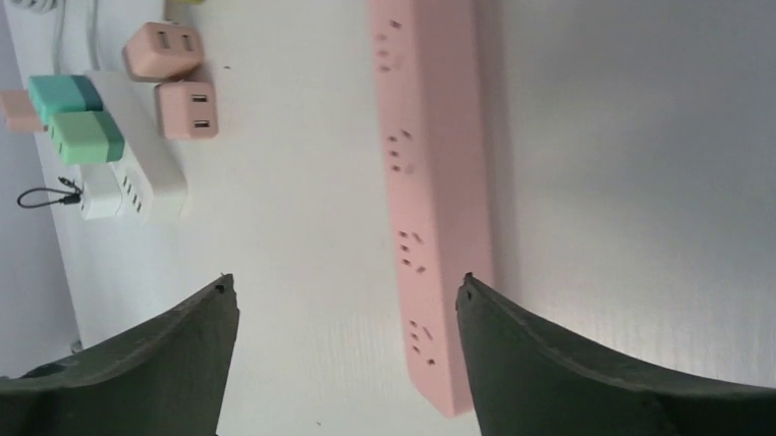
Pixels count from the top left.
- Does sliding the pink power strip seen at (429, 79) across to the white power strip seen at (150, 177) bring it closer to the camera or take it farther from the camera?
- farther
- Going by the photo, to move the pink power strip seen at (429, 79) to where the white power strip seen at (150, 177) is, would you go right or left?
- left
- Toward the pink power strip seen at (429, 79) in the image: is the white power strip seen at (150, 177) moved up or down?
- up
